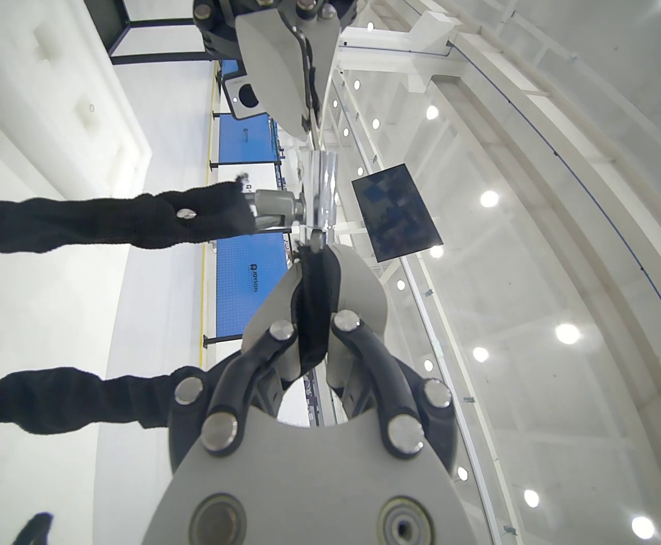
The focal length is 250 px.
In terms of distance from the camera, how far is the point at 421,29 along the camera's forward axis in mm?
3595

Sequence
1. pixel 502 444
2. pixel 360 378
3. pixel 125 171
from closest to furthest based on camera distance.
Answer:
pixel 360 378 → pixel 125 171 → pixel 502 444

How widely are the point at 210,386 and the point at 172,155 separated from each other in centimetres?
294.9

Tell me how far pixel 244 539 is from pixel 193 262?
292.0cm

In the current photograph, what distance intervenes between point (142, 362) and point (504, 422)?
4376 mm

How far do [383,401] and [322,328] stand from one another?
0.046 metres

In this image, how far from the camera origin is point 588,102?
8.758 feet

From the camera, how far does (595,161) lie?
8.540 feet

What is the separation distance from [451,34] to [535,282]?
3.959 meters

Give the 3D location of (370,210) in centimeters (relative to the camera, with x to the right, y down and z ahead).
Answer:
(52.0, -67.7, 301.9)

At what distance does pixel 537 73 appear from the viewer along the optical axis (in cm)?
304.4

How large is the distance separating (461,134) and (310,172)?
4.607 metres

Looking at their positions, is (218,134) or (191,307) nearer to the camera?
(191,307)

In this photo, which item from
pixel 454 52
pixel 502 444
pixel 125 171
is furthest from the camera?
pixel 454 52

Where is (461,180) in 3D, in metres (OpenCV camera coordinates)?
(2.117, -1.347, 3.843)

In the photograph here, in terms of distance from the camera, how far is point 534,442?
3025 millimetres

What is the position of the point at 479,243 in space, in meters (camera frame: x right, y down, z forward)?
(2.284, -0.343, 3.668)

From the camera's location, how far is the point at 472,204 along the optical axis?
146.99 inches

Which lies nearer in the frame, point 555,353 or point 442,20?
point 555,353

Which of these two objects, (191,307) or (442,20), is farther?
(442,20)

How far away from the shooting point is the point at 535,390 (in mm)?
3065

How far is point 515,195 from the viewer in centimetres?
328.9

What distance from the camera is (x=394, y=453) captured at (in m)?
0.056
